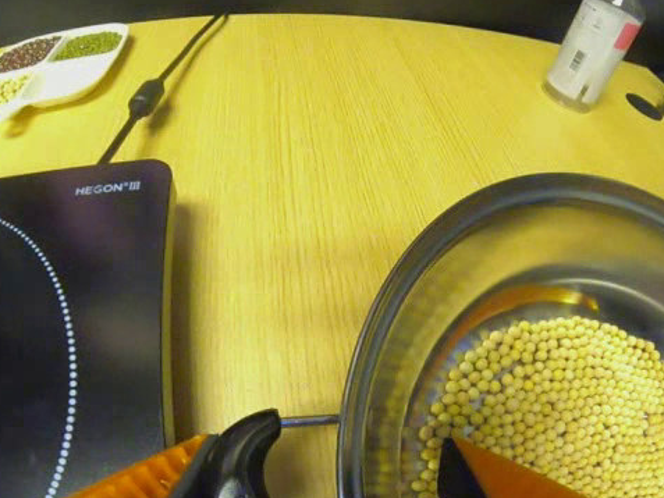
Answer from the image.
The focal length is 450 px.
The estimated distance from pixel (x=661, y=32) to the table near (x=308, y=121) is twenty-two inches.
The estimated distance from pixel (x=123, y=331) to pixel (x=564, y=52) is seventeen inches.
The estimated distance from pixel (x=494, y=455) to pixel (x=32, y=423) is six inches.
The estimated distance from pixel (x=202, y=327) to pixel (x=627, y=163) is fifteen inches.
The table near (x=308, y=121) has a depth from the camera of twelve inches.
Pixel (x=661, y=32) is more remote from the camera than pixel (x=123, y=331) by eleven inches.
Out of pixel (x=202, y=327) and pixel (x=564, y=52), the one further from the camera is pixel (x=564, y=52).
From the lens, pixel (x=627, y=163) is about thirteen inches away.
